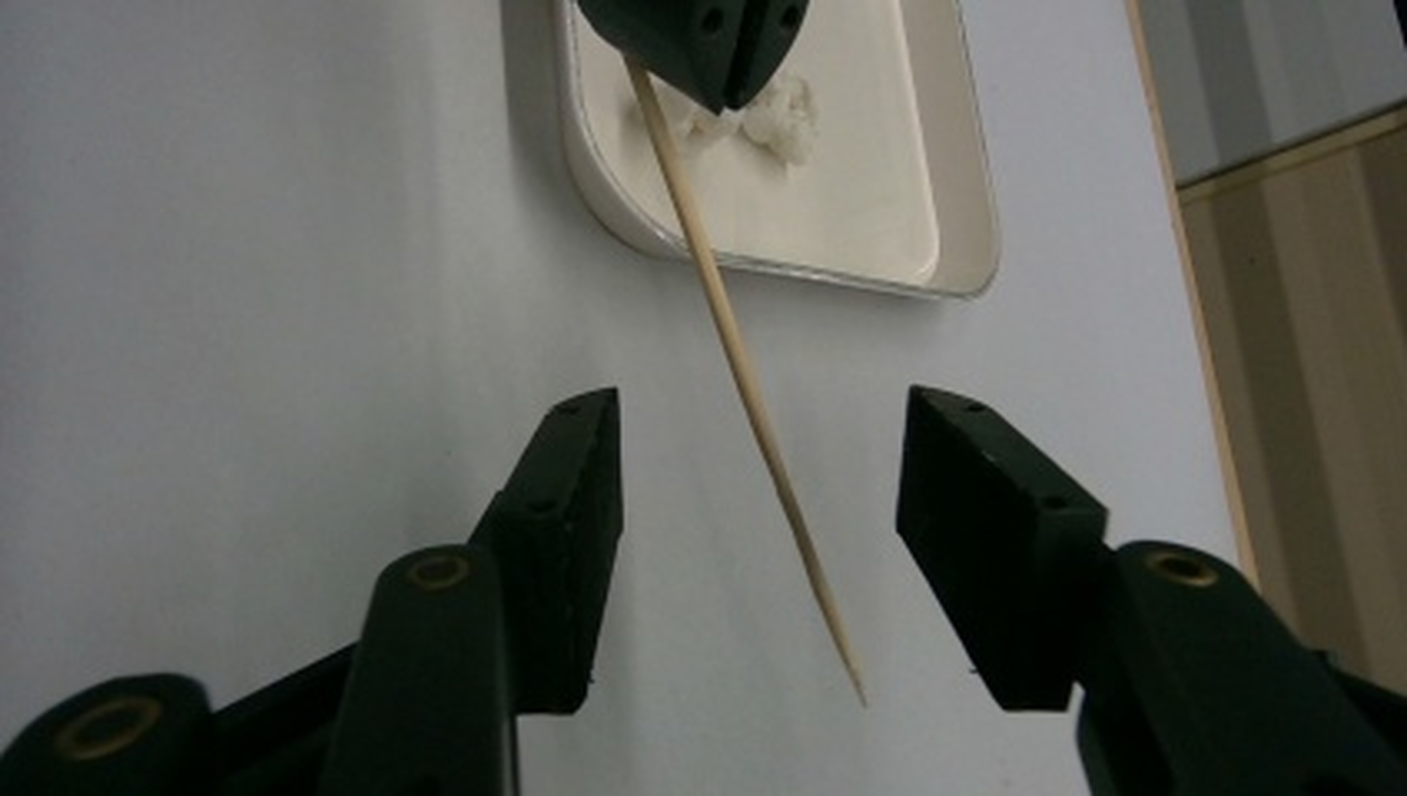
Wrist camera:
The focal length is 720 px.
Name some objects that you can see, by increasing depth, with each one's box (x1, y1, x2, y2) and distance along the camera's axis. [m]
1. white cotton ball: [743, 70, 820, 166], 0.177 m
2. white tray: [557, 0, 999, 295], 0.224 m

